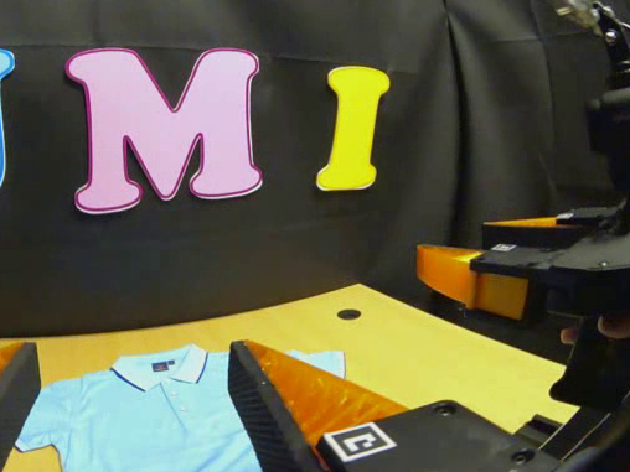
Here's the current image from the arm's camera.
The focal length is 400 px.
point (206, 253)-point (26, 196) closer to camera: point (26, 196)
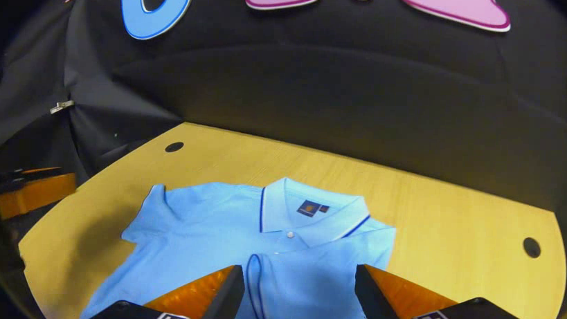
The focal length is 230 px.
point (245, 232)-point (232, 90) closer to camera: point (245, 232)
